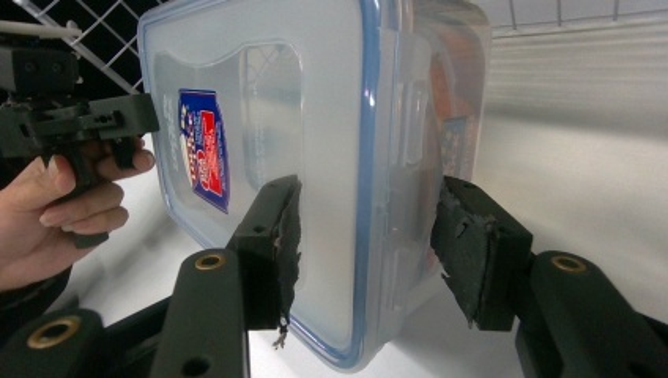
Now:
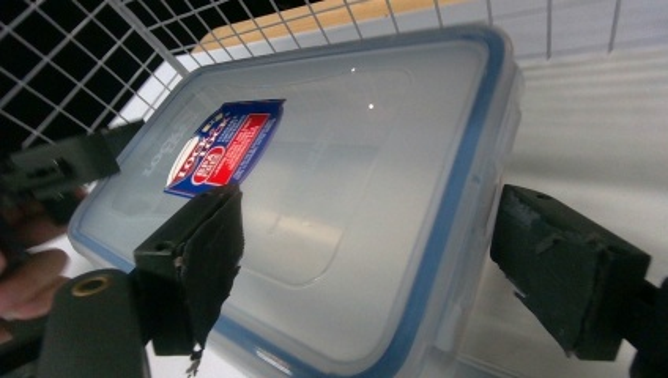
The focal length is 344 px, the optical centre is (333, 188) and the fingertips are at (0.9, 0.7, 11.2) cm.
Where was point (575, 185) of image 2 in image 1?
[585, 134]
